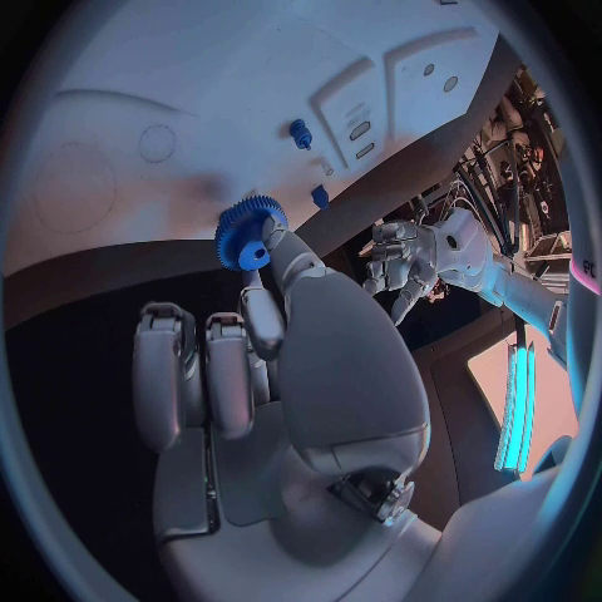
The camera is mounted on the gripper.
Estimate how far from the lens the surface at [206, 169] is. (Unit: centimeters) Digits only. 10.4
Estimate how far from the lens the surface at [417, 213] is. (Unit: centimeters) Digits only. 113.7
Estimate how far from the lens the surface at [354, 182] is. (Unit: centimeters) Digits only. 23.5
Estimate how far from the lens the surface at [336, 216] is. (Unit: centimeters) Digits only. 35.5
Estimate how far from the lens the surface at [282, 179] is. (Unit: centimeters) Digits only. 16.3
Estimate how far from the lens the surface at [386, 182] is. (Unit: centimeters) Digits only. 28.5
